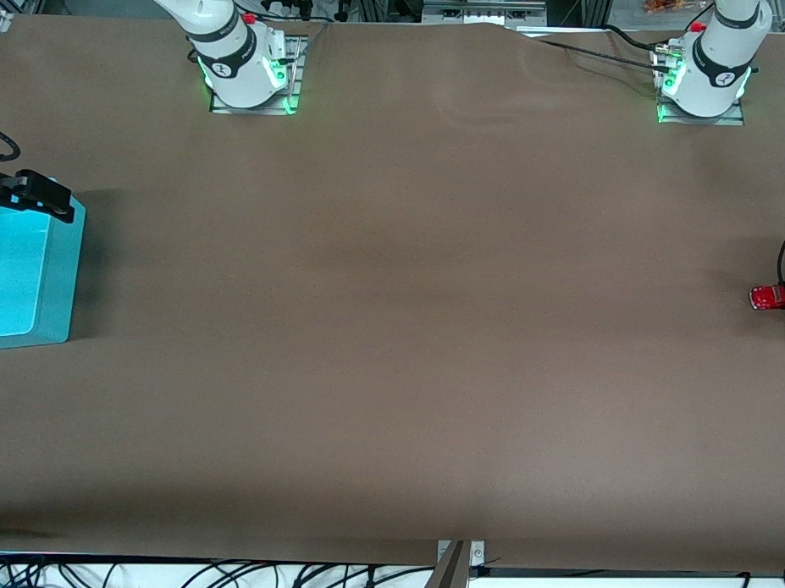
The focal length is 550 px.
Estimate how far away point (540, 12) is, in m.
2.175
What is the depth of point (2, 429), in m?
1.030
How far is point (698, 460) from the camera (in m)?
1.007
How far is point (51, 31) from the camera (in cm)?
132.8
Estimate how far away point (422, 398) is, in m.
1.050
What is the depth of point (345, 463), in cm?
100.6
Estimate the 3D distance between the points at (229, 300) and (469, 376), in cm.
50.8
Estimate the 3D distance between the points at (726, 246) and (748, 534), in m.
0.552
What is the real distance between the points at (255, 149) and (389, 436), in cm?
70.5
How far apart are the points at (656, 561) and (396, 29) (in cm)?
125.9
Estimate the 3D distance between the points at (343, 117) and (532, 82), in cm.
43.2
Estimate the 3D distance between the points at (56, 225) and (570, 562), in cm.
116.9
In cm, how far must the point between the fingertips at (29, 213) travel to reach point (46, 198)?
10.2
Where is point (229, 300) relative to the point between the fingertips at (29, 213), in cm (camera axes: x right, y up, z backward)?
6.5, -10.6, -42.1
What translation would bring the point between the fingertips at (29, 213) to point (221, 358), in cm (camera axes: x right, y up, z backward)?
6.7, -21.8, -38.3
